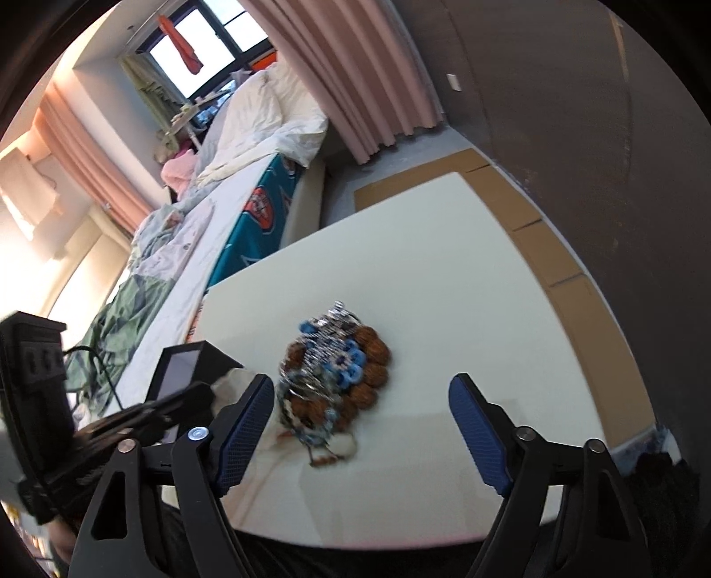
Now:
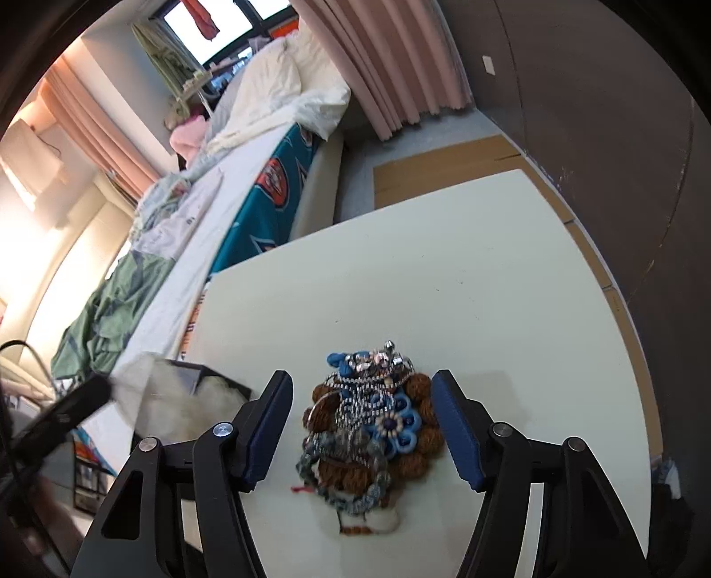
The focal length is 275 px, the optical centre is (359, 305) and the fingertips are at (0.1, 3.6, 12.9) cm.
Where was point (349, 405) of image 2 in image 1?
[312, 352]
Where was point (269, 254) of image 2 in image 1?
[257, 264]
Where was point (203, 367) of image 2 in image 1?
[205, 343]
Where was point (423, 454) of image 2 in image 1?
[370, 385]
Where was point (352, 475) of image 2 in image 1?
[315, 406]
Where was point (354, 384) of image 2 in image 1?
[316, 337]
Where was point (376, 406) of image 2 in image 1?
[331, 349]
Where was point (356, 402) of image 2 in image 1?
[317, 349]
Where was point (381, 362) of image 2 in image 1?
[333, 317]
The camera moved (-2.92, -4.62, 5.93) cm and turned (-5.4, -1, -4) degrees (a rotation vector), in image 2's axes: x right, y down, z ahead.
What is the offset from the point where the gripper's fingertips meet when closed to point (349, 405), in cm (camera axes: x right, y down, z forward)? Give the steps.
In image 1: (312, 352)
Lens distortion: small
With the camera's turn undone = (312, 352) rotated by (5.4, 1, 4) degrees = (315, 322)
Parallax in y = 322 - 405 = -83 px
Pixels from centre = 322 - 305 = 17 px
Depth = (focal length · move down - pixels from centre · move ahead) / parallax = (275 · (-4.62) - 17 · 5.93) / (-83) = (-1270.5 - 100.81) / (-83) = -1371.31 / (-83) = 16.5 cm
Right of the camera ≈ -0.6 cm
Down from the camera ≈ 6.3 cm
From the fingertips = (right, down, depth) - fingertips = (-0.6, 6.3, 16.5) - (0.1, 3.6, 12.9) = (-0.7, 2.7, 3.6) cm
Between the fingers? no
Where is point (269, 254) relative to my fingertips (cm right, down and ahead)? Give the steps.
In image 1: (257, 264)
Lens distortion: small
With the camera's turn undone = (257, 264) rotated by (5.4, 1, 4) degrees = (265, 230)
Parallax in y = 230 - 254 = -24 px
Pixels from centre = 230 - 305 = -75 px
Depth = (focal length · move down - pixels from centre · move ahead) / parallax = (275 · (-4.62) - (-75) · 5.93) / (-24) = (-1270.5 - (-444.75)) / (-24) = -825.75 / (-24) = 34.4 cm
Right of the camera ≈ -11.8 cm
Down from the camera ≈ -6.7 cm
From the fingertips = (right, down, depth) - fingertips = (-11.8, -6.7, 34.4) - (0.1, 3.6, 12.9) = (-11.9, -10.3, 21.5) cm
Between the fingers? no
